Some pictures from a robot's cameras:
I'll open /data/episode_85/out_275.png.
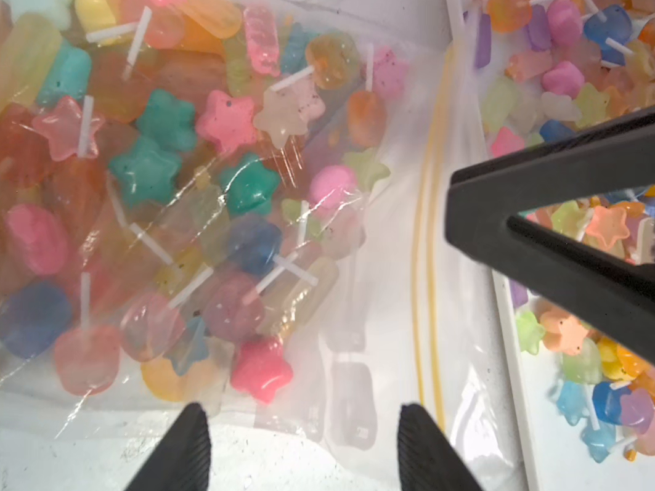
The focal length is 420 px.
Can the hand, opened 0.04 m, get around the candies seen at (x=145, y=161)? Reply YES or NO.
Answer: YES
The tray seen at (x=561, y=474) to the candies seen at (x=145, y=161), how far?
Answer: 0.250 m
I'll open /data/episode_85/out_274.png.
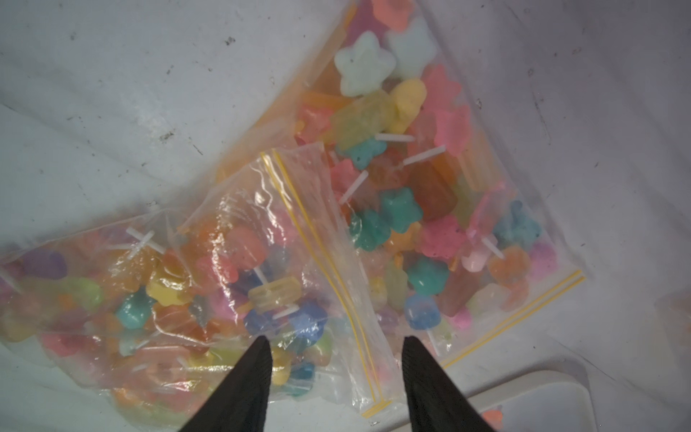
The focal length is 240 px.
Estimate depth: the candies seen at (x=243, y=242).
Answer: 0.128 m
